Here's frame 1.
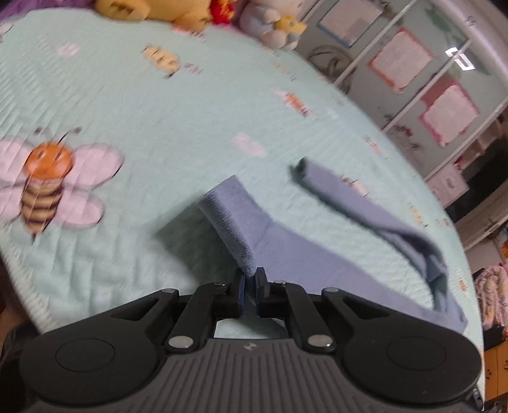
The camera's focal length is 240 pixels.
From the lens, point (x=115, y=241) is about 15cm away.
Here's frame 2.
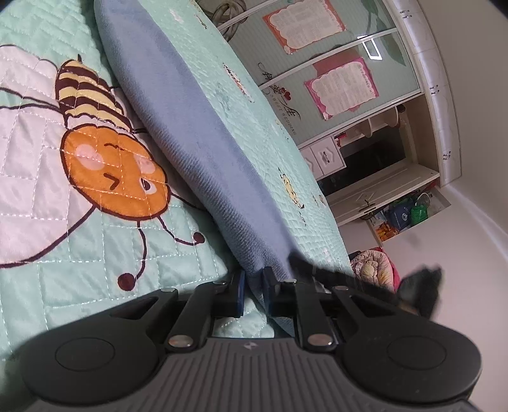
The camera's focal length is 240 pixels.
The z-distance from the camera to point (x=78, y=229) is 7cm.
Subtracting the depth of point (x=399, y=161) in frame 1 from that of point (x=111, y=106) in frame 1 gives -84cm.
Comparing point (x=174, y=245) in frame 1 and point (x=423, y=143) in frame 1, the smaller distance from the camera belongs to point (x=174, y=245) in frame 1.
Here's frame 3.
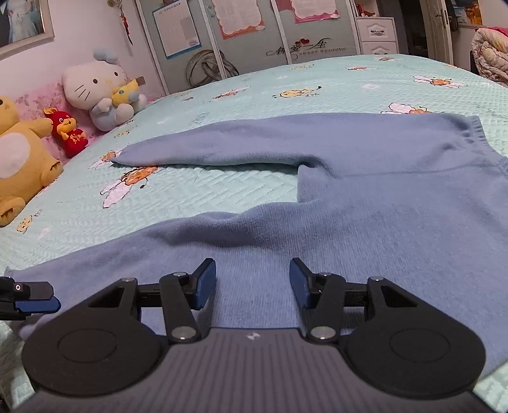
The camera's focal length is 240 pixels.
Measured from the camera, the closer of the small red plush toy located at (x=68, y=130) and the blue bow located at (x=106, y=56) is the small red plush toy.
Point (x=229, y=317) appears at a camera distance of 13cm.
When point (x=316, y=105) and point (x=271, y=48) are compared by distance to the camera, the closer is point (x=316, y=105).
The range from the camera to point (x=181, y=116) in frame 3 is 72cm.
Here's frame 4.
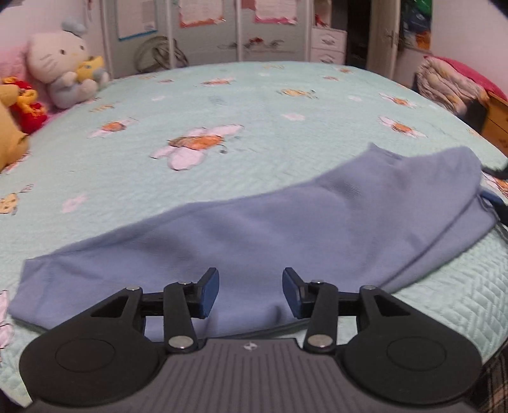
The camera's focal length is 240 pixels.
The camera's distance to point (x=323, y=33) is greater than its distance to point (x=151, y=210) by 154cm.
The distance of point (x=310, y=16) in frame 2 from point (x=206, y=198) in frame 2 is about 227cm.
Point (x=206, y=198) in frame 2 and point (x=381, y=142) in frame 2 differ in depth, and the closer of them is point (x=206, y=198) in frame 2.
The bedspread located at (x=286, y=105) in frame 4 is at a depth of 61cm.
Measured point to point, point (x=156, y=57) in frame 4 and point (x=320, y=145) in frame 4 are 237cm apart.
